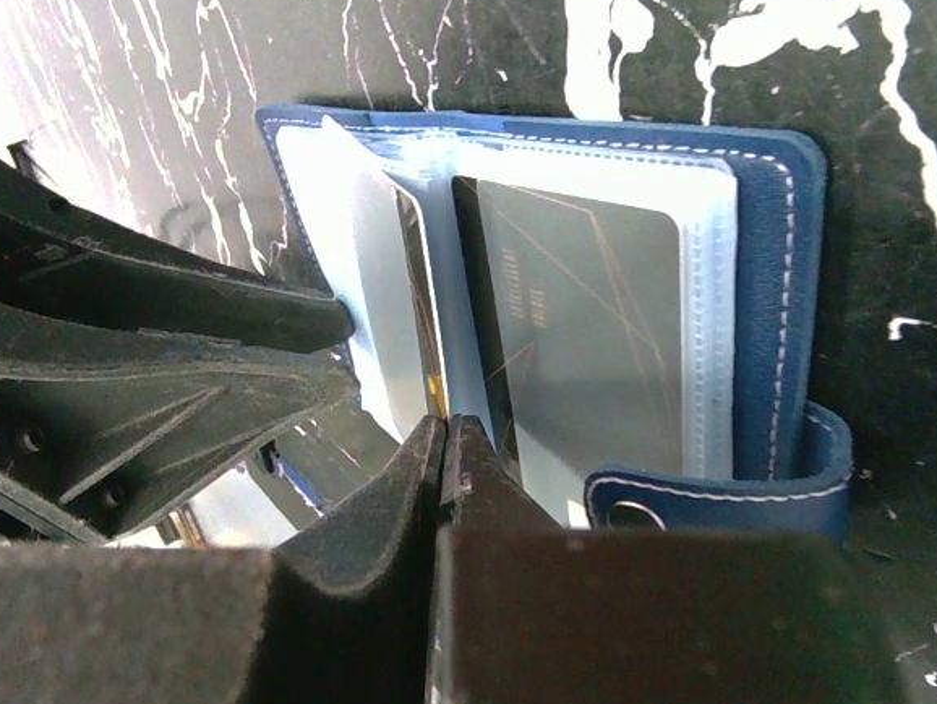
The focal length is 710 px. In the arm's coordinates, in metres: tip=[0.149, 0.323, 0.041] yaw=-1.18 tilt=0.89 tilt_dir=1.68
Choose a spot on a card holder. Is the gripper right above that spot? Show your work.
Card holder: pixel (354, 159)
Where the gripper would land: (509, 392)
Gap right in the picture ≈ -0.049 m
Gap up in the picture ≈ 0.041 m
Picture right, in the arm's axes = (cos(yaw), sin(yaw)) = (cos(-1.18), sin(-1.18)) = (0.381, -0.925)
Picture up, in the arm's axes = (-sin(yaw), cos(yaw)) = (0.925, 0.381)
Move = gap right × picture right + gap up × picture up = -0.049 × (0.381, -0.925) + 0.041 × (0.925, 0.381) = (0.019, 0.061) m
Target = tip + move = (0.149, 0.323) + (0.019, 0.061) = (0.168, 0.384) m
Distance to move = √(0.019² + 0.061²) = 0.064 m
Lined up (within 0.02 m)? 0.064 ≥ 0.02, so no
